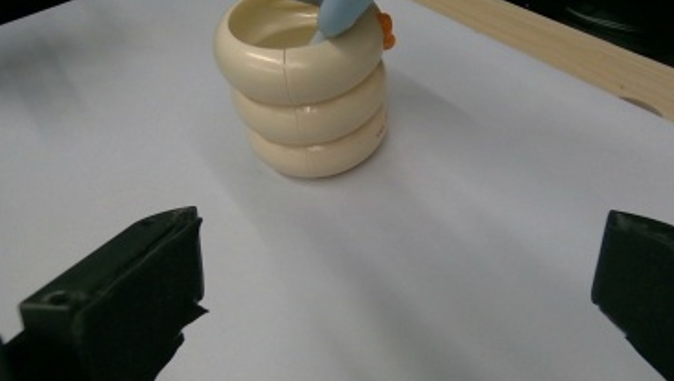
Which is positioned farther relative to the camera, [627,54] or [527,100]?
[627,54]

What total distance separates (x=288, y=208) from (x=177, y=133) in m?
0.129

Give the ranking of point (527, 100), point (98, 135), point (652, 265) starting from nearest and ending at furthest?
point (652, 265), point (527, 100), point (98, 135)

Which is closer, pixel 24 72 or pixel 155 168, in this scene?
pixel 155 168

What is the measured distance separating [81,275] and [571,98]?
0.335 meters

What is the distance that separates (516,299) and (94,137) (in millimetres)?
341

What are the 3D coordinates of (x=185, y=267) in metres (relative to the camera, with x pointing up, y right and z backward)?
(-0.015, -0.029, -0.078)

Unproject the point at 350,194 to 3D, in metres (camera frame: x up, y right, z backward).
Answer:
(-0.002, 0.010, -0.270)

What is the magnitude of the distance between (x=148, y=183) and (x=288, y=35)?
0.148m

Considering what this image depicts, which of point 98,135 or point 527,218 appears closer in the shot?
point 527,218

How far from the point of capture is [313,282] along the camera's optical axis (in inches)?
9.22

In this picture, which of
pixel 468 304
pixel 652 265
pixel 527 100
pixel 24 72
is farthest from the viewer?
pixel 24 72

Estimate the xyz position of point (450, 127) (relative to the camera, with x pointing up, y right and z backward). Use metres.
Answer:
(0.047, 0.085, -0.296)

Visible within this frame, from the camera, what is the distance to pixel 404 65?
1.147 feet

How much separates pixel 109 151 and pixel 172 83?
8.8cm

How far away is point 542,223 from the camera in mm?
238

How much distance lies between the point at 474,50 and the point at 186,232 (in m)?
0.340

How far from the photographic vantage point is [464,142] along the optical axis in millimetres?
286

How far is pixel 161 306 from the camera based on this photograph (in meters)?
0.071

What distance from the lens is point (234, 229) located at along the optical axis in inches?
10.43

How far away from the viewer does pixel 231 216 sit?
0.891 ft

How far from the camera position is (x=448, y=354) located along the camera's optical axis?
19.9 centimetres

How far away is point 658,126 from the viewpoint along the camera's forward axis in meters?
0.272
